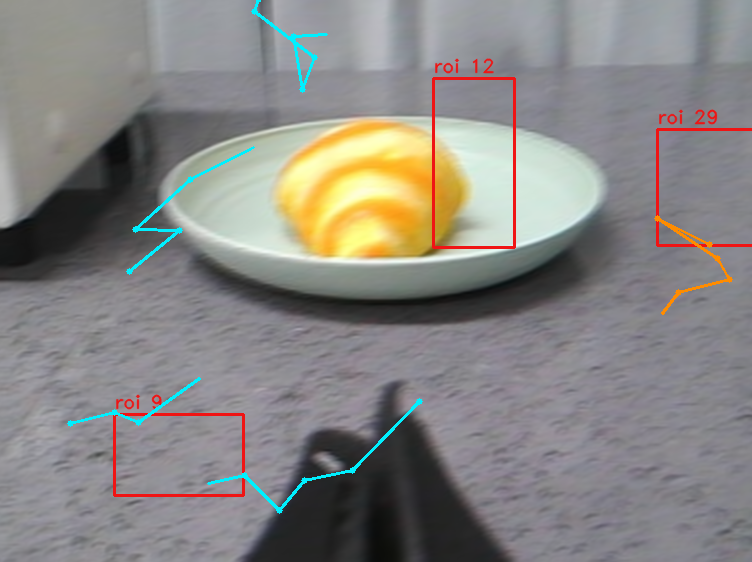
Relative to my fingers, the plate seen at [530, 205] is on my right.
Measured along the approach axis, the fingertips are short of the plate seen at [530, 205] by 13.1 inches.
